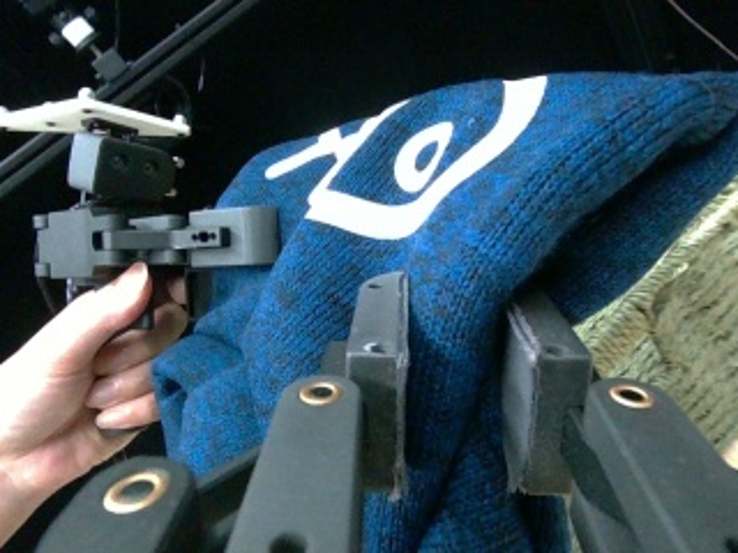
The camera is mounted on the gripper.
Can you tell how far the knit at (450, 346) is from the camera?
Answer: ~0.079 m
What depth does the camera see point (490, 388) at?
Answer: ~0.086 m
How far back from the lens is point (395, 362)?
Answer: ~0.066 m
